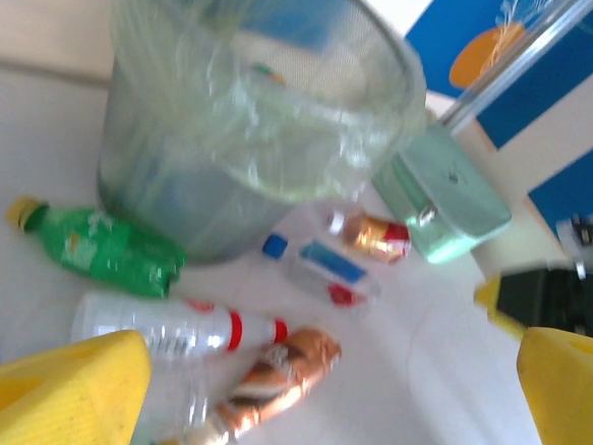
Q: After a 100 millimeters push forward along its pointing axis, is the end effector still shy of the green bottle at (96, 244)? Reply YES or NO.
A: YES
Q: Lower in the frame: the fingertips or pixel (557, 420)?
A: pixel (557, 420)
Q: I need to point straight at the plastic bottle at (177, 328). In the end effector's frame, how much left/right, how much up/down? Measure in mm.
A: 136 to the left and 185 down
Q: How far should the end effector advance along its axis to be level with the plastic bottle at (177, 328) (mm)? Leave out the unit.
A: 201
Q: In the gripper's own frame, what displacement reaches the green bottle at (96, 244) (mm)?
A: 210 to the left, 118 down and 234 forward
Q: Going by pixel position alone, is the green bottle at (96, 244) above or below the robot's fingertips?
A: above
